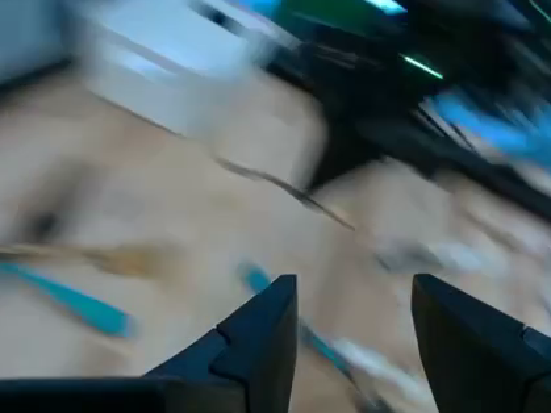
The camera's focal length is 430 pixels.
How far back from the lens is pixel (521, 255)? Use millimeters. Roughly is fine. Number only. 542
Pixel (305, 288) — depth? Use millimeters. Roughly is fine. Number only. 378
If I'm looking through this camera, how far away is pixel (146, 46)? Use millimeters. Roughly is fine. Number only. 414
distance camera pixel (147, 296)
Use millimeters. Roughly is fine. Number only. 322
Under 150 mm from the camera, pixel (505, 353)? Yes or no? Yes
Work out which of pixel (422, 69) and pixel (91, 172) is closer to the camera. pixel (422, 69)
